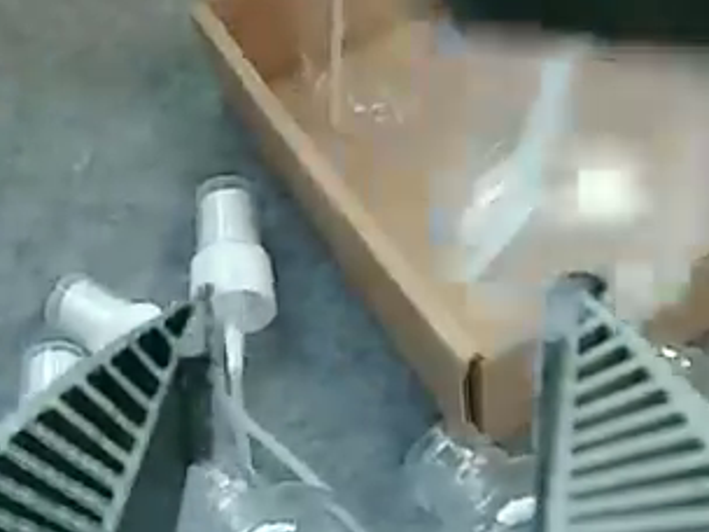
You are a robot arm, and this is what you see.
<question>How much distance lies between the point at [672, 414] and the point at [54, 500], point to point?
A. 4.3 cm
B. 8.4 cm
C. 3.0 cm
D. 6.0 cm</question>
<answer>D. 6.0 cm</answer>
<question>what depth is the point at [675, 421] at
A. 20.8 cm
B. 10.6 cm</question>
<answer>B. 10.6 cm</answer>
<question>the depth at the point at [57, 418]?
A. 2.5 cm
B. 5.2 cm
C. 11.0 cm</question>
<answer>C. 11.0 cm</answer>
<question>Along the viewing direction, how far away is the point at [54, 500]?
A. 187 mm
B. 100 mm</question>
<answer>B. 100 mm</answer>
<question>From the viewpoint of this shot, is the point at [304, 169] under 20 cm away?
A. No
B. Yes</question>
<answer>A. No</answer>
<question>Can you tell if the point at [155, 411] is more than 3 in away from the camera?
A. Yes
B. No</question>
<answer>A. Yes</answer>
